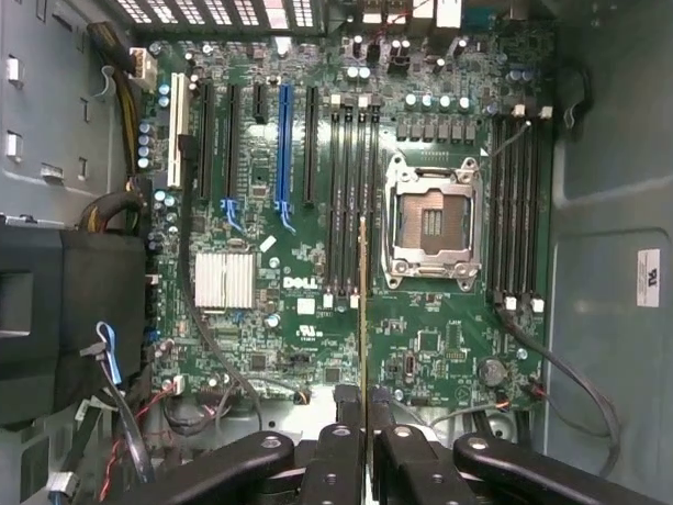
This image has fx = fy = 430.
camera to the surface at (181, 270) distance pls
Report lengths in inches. 13.2 inches
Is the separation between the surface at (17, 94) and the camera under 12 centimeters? nope
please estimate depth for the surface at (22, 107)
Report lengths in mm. 229 millimeters
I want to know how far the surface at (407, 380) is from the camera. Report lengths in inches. 12.9 inches
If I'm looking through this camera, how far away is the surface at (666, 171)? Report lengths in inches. 8.6 inches
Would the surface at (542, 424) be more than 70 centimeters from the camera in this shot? nope
